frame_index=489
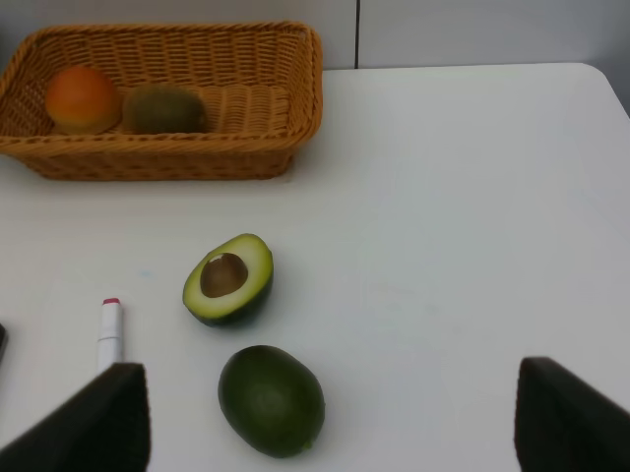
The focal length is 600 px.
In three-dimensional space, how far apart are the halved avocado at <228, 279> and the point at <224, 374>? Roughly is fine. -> about 74 mm
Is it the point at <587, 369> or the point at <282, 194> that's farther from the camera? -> the point at <282, 194>
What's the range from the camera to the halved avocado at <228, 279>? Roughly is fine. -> about 431 mm
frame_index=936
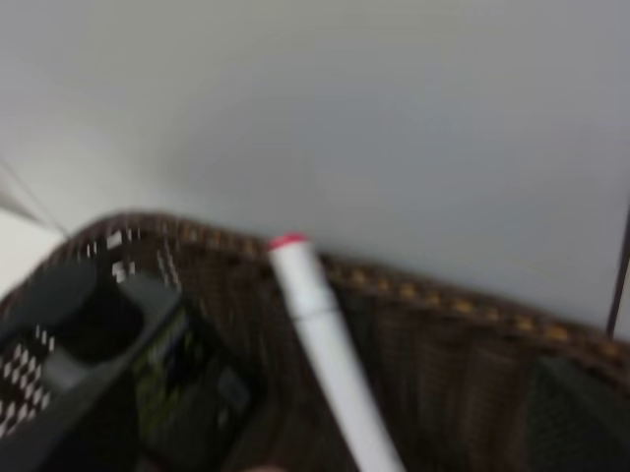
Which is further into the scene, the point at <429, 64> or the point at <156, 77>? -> the point at <156, 77>
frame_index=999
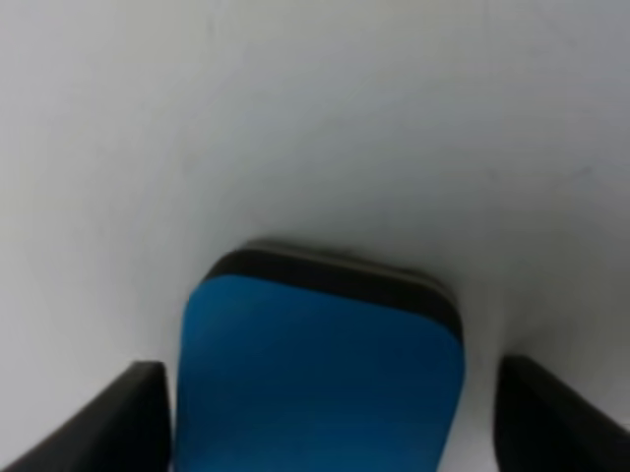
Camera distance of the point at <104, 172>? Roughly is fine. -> about 117 mm
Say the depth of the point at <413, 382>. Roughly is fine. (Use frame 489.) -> about 425 mm
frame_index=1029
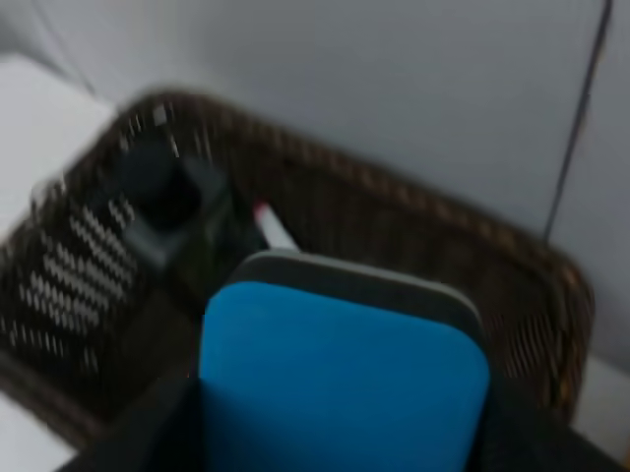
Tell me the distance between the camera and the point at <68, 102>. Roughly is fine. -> about 534 mm
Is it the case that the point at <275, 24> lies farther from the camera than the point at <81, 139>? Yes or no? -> no
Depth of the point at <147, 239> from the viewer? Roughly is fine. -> about 313 mm
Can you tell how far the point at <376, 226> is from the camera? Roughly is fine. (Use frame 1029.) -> about 357 mm
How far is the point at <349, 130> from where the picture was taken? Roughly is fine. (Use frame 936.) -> about 273 mm
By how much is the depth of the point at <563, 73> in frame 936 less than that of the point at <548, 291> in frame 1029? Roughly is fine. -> 97 mm
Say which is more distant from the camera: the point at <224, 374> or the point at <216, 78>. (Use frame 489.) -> the point at <216, 78>
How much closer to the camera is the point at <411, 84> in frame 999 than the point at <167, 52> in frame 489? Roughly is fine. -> 520 mm
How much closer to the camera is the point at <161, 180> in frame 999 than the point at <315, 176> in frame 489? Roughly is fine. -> 449 mm
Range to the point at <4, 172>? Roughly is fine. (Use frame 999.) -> about 119 mm
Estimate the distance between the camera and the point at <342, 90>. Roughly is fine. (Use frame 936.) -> about 259 mm
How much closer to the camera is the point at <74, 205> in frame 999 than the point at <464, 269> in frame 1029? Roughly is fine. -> 219 mm
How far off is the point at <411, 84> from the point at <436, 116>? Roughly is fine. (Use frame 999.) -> about 7 mm
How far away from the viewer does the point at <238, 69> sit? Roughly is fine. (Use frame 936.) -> about 282 mm
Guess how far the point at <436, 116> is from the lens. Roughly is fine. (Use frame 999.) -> about 107 mm
